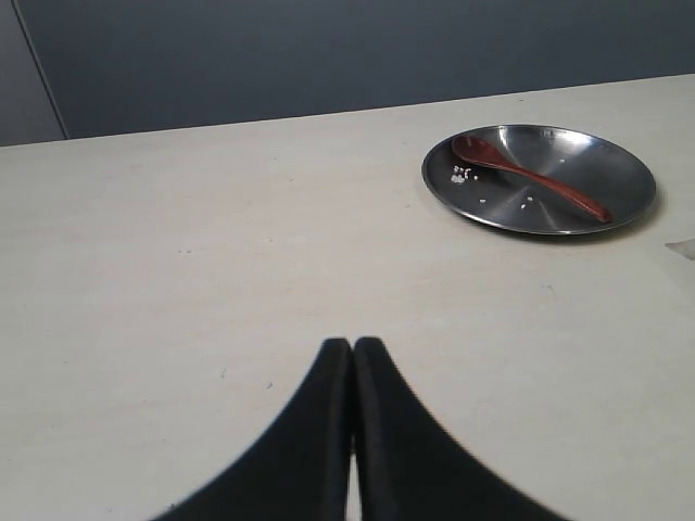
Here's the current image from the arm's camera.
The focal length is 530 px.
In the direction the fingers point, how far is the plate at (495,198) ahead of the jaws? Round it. roughly 0.35 metres
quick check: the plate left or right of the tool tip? right
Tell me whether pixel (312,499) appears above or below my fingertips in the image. below
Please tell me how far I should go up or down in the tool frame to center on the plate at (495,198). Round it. down: 0.06 metres
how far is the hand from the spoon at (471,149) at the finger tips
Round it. roughly 0.44 metres
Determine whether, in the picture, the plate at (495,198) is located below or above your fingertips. above
